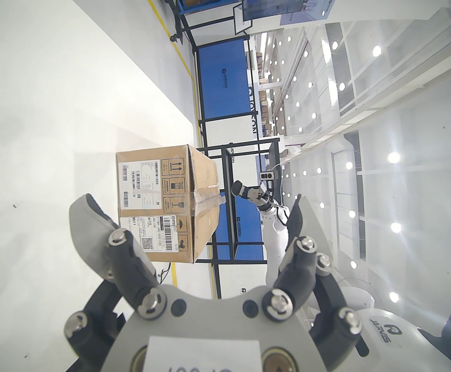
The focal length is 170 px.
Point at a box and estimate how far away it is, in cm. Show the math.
Pixel: (170, 198)
Edges: (166, 147), (175, 261)
Size in pixels = √((175 − 166)² + (261 − 147)²) = 114 px
True size ≈ 23.0 cm
Distance from the camera = focal length × true size / size in pixels = 170 × 23.0 / 114 = 34.3 cm
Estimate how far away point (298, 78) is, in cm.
468.4
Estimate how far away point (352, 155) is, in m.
4.104
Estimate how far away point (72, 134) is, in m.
0.263
